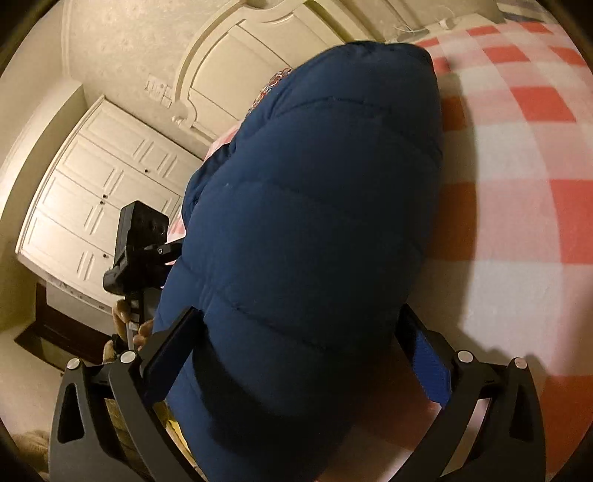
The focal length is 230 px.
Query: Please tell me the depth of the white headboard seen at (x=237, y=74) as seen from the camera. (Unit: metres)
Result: It's 1.038 m away.
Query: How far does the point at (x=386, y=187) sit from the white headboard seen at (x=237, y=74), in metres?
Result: Approximately 1.416 m.
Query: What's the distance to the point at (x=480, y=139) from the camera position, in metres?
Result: Somewhere near 0.112 m.
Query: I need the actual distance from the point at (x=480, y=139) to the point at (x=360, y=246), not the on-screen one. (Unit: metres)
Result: Roughly 0.133 m in a straight line.
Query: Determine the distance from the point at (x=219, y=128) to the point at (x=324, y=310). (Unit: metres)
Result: Around 1.860 m, point to point.
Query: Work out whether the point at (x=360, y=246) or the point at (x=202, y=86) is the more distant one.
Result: It's the point at (x=202, y=86).
